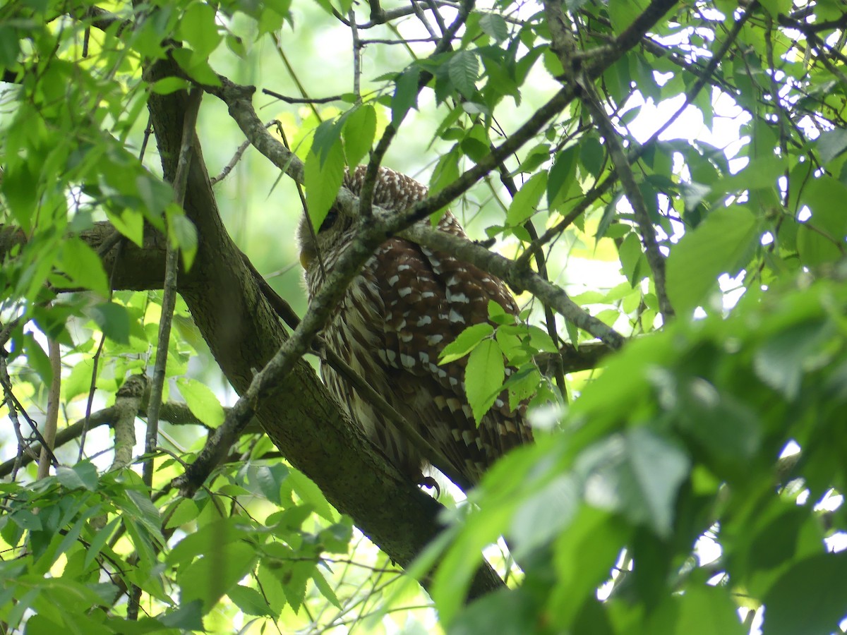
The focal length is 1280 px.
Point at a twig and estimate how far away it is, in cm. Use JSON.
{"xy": [170, 281], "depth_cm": 140.7}
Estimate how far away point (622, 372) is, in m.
0.90
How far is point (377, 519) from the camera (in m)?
1.69
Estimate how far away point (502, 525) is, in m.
0.89
